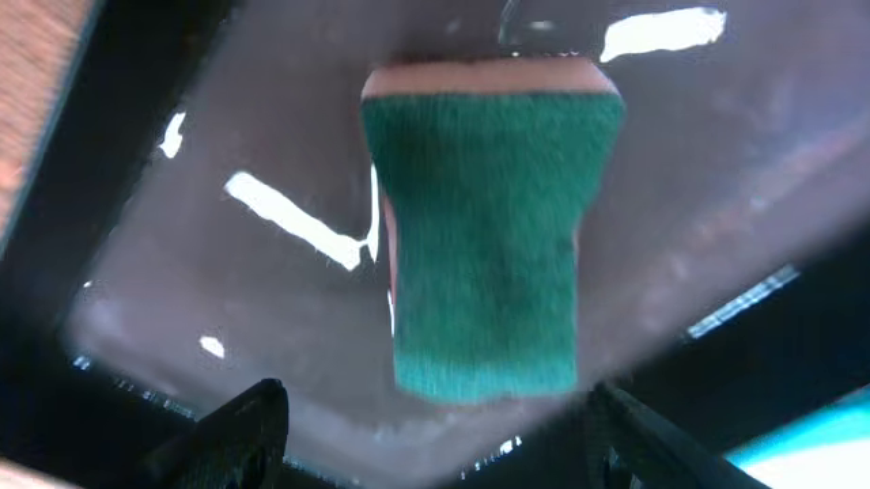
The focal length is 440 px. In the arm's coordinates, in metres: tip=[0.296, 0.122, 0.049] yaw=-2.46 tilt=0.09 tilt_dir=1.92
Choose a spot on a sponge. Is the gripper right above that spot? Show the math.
Sponge: at (491, 232)
Where the gripper would land: (436, 315)
Gap right in the image ≈ 0.014 m
Gap up in the image ≈ 0.026 m
Image right, in the arm's axes = (cos(yaw), sin(yaw)) = (cos(-2.46), sin(-2.46)) = (-0.777, -0.630)
Image up, in the arm's axes = (-sin(yaw), cos(yaw)) = (0.630, -0.777)
Move = gap right · image right + gap up · image up = 0.014 · (-0.777, -0.630) + 0.026 · (0.630, -0.777) = (0.006, -0.029) m
New position = tip + move = (0.296, 0.122) + (0.006, -0.029) = (0.302, 0.093) m
Length of the move = √(0.006² + (-0.029)²) = 0.030 m
Lined up (within 0.02 m)? 0.030 ≥ 0.02, so no
